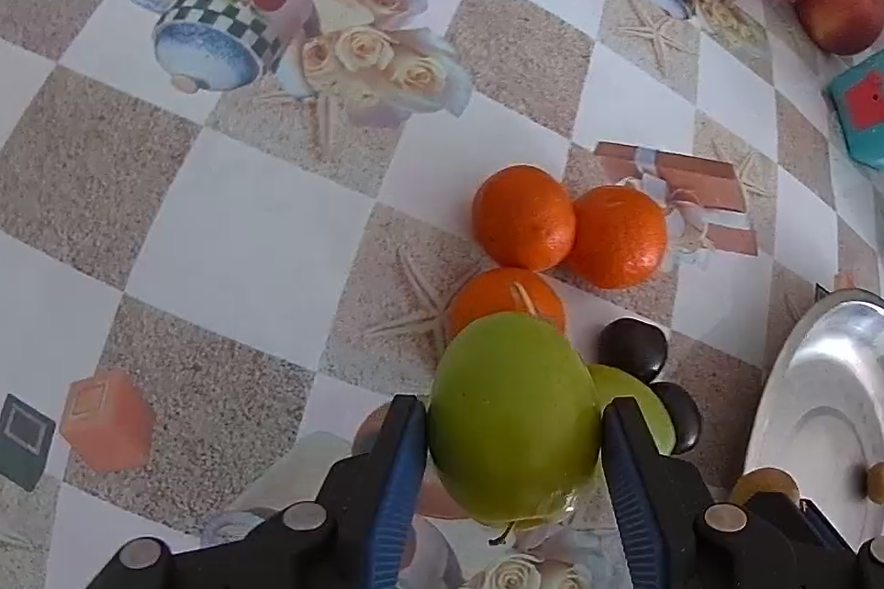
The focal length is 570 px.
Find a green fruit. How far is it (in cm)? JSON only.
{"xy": [514, 415], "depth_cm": 10.8}
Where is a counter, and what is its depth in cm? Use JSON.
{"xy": [39, 130], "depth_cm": 13.5}
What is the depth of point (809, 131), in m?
0.33
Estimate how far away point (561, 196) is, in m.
0.18
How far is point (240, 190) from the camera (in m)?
0.17
